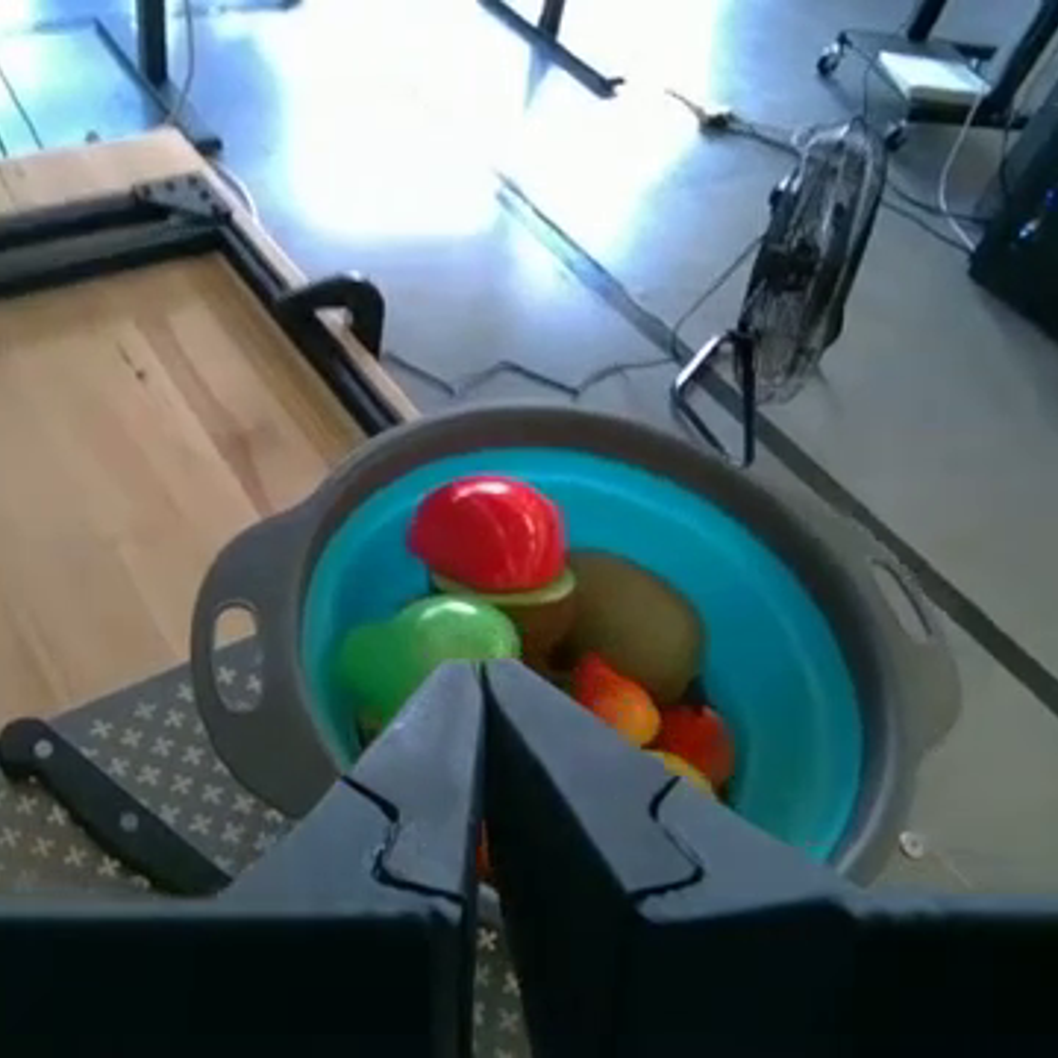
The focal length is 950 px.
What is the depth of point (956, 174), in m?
3.068
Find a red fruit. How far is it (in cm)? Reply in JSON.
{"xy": [489, 527], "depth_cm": 31.9}
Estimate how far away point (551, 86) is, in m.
3.036
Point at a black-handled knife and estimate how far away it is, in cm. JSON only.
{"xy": [39, 753], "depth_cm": 31.4}
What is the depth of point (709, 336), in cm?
226.4
